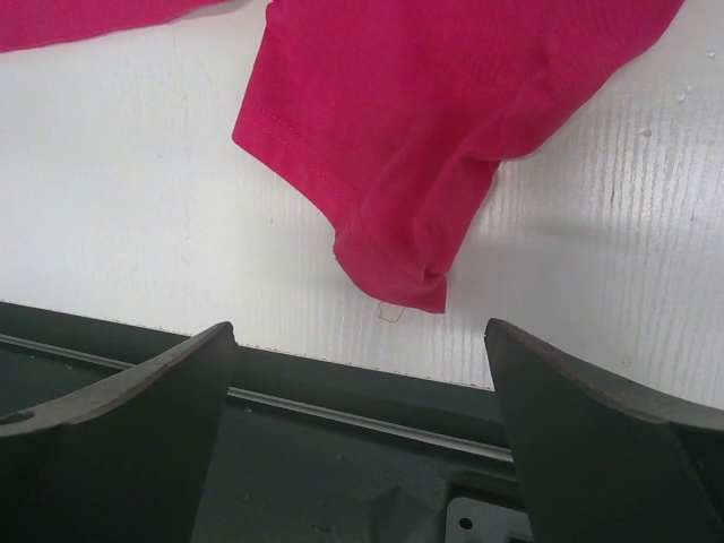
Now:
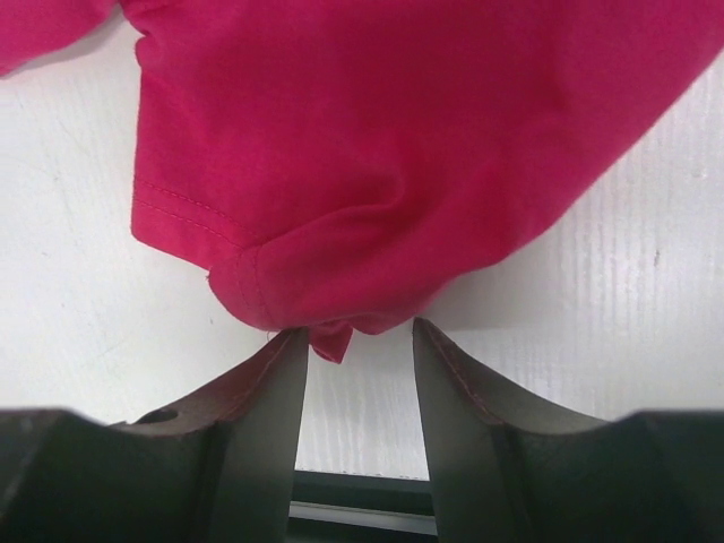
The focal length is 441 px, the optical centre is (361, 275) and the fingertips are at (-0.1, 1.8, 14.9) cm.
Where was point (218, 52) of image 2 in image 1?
[323, 16]
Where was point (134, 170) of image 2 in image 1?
[245, 92]
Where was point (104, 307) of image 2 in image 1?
[193, 203]
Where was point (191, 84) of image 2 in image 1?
[299, 37]
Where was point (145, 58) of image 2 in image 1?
[271, 15]
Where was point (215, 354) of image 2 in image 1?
[266, 250]
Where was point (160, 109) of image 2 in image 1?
[273, 51]
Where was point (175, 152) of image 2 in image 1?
[277, 83]
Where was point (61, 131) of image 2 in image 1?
[197, 65]
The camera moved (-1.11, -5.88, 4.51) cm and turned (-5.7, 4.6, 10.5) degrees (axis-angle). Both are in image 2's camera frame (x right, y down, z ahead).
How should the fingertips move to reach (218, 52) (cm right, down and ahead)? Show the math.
Same point in image 1: (323, 16)
Lens distortion: small
Without the rotation = (323, 16) rotated by (5.7, -4.6, -10.5) degrees = (228, -35)
Shift in y = -35 - 52 = -87 px
Pixels from centre = -35 - 275 = -310 px
Depth = (focal length * move down - pixels from centre * move ahead) / shift = (441 * (-5.88) - (-310) * 4.51) / (-87) = (-2593.08 - (-1398.1)) / (-87) = -1194.98 / (-87) = 13.7 cm
Right of the camera = (x - centre x) * depth / focal length = (218 - 361) * 13.7 / 441 = -4.4 cm
Down from the camera = (y - centre y) * depth / focal length = (52 - 275) * 13.7 / 441 = -6.9 cm
From the fingertips = (right, down, depth) - fingertips = (-4.4, -6.9, 13.7) - (-0.1, 1.8, 14.9) = (-4.3, -8.7, -1.2) cm
Would closing now pinch that exact spot? no
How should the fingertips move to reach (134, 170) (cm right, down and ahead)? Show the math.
Same point in image 1: (245, 92)
Lens distortion: small
Without the rotation = (245, 92) rotated by (5.7, -4.6, -10.5) degrees = (162, 62)
Shift in y = 62 - 170 = -108 px
Pixels from centre = 62 - 275 = -213 px
Depth = (focal length * move down - pixels from centre * move ahead) / shift = (441 * (-5.88) - (-213) * 4.51) / (-108) = (-2593.08 - (-960.63)) / (-108) = -1632.45 / (-108) = 15.1 cm
Right of the camera = (x - centre x) * depth / focal length = (134 - 361) * 15.1 / 441 = -7.8 cm
Down from the camera = (y - centre y) * depth / focal length = (170 - 275) * 15.1 / 441 = -3.6 cm
From the fingertips = (right, down, depth) - fingertips = (-7.8, -3.6, 15.1) - (-0.1, 1.8, 14.9) = (-7.7, -5.4, 0.2) cm
Would closing now pinch that exact spot? no
